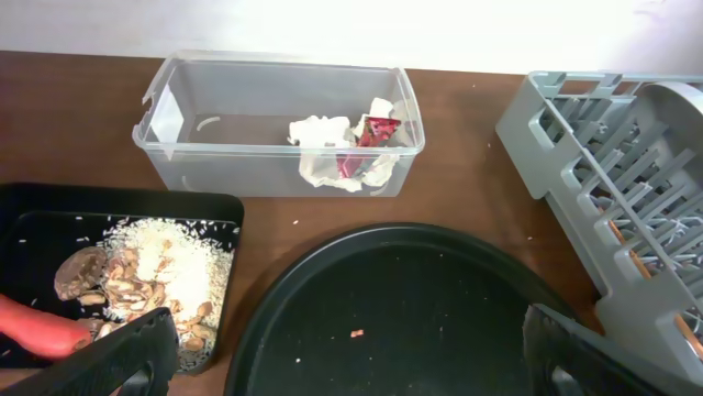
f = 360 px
How broad is the bin near 220,110, in meters?
0.188
How far into the scene is the food tray near 44,220, counting from the camera, in meters?
0.399
how long the bin near 220,110 is, in meters?
0.312
